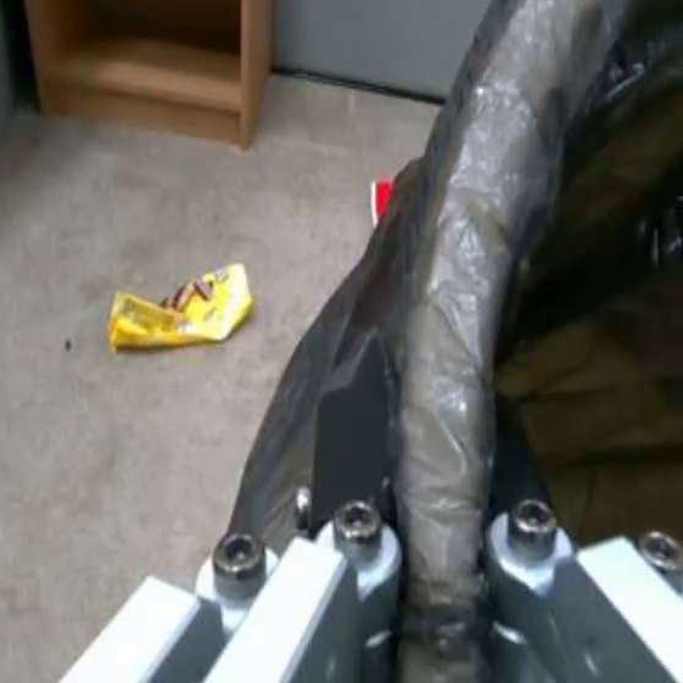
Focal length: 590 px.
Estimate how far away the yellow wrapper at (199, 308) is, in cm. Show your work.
Real size ~ 18.5 cm
Endpoints: (107, 332), (251, 296)
Size in the image = sqrt((251 - 107)**2 + (332 - 296)**2) = 148 px
Depth = focal length * real size / size in the image = 590 * 18.5 / 148 = 73.8 cm
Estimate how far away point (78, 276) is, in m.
0.82
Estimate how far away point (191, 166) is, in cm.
103.6
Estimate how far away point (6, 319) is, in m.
0.76
